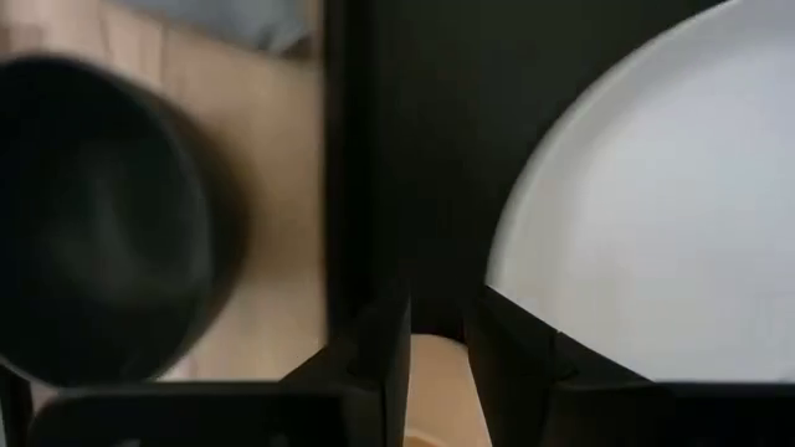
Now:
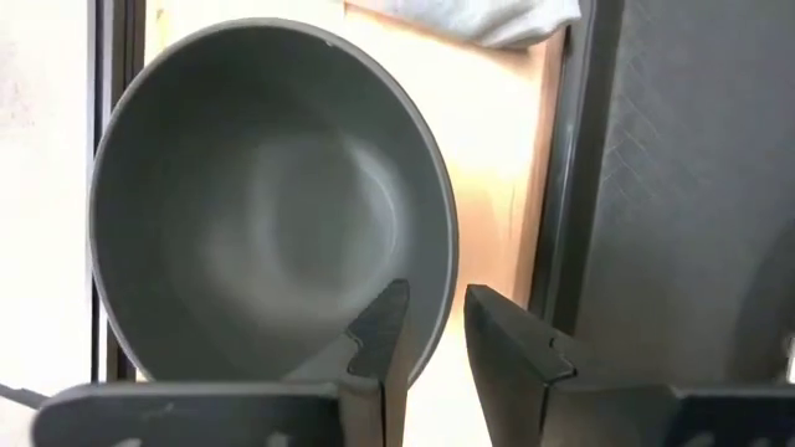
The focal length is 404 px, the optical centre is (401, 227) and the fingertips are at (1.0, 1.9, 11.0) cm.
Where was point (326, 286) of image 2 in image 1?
[172, 266]
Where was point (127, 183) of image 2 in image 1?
out of view
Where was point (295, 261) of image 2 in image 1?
[139, 249]
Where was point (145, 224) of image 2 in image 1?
out of view
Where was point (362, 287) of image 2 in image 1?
[195, 262]
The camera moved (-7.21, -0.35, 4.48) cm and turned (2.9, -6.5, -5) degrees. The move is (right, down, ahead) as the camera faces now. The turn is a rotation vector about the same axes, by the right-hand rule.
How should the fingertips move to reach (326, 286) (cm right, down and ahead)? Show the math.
Match in image 1: (172, 266)
Lens distortion: small
With the camera's turn undone = (172, 266) rotated by (-2.9, 6.5, 5) degrees = (225, 267)
Disparity in x = 225 - 326 = -101 px
Pixels from centre = 225 - 401 = -176 px
Depth = (focal length × move right - pixels from centre × move ahead) / disparity = (404 × (-7.21) - (-176) × 4.48) / (-101) = (-2912.84 - (-788.48)) / (-101) = -2124.36 / (-101) = 21.0 cm
Right of the camera = (x - centre x) × depth / focal length = (326 - 401) × 21.0 / 404 = -3.9 cm
Down from the camera = (y - centre y) × depth / focal length = (286 - 227) × 21.0 / 404 = 3.1 cm
Offset = (right, down, depth) - fingertips = (-3.9, 3.1, 21.0) - (1.0, 1.9, 11.0) = (-4.9, 1.2, 10.0) cm
Would closing now pinch that exact spot? no
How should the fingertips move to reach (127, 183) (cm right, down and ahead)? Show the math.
Match in image 1: out of view, so can't triangulate
Depth by eye ≈ 17.3 cm
Right of the camera ≈ -11.9 cm
Down from the camera ≈ -1.9 cm
Offset = (right, down, depth) - fingertips = (-11.9, -1.9, 17.3) - (1.0, 1.9, 11.0) = (-12.9, -3.8, 6.3) cm
Would closing now pinch that exact spot? no
